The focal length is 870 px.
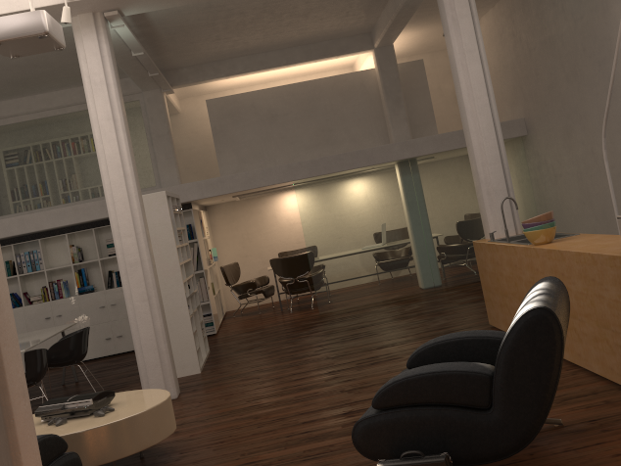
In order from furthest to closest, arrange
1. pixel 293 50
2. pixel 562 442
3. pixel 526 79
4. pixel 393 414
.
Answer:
pixel 293 50 → pixel 526 79 → pixel 562 442 → pixel 393 414

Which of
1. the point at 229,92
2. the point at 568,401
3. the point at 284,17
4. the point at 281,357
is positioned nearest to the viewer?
the point at 568,401

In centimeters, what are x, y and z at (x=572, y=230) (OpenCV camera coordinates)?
(467, -5, 1545)

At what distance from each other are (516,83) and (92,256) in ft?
29.4

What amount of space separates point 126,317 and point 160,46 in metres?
5.29

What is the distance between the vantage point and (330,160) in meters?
16.6

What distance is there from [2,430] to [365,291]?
12670mm

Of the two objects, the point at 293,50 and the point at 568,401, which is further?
the point at 293,50

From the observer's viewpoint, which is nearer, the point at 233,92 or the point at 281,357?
the point at 281,357

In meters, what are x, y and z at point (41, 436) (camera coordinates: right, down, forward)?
(-1.88, 1.42, 6.17)

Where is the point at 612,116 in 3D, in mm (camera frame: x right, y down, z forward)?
(4467, -1716, 12724)

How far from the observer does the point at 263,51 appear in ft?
56.7

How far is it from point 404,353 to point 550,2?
6.80 meters

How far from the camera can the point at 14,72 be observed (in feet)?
48.9

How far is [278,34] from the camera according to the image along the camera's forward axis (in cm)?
1596

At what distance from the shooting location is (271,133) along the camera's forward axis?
17989 millimetres

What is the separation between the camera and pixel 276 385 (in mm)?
10639

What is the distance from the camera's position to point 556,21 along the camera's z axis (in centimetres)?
1408

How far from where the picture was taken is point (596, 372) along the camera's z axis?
793cm

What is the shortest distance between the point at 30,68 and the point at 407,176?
23.9ft

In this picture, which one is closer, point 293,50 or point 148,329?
point 148,329

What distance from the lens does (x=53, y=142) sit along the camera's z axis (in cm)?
1738

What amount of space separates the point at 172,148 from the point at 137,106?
3.74ft
